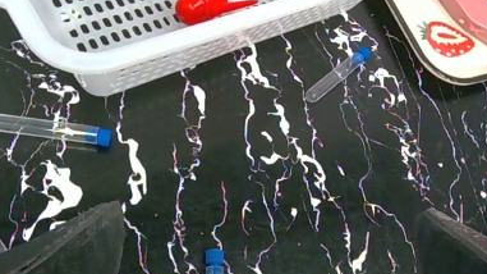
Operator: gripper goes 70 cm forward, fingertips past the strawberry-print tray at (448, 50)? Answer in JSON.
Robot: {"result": true}
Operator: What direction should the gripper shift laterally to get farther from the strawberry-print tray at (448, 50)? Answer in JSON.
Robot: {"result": "left"}
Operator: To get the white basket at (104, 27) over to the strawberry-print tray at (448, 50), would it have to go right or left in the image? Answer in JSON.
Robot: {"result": "right"}
